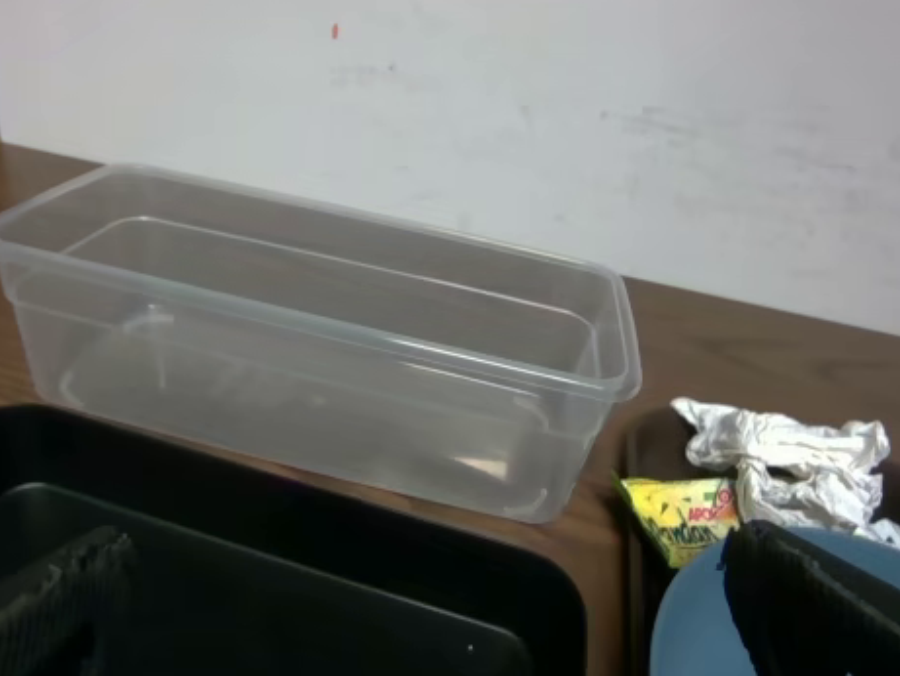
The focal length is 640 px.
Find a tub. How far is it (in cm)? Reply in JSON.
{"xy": [328, 352], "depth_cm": 28.9}
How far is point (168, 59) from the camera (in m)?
0.57
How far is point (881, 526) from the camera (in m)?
0.29
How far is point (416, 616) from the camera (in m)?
0.27
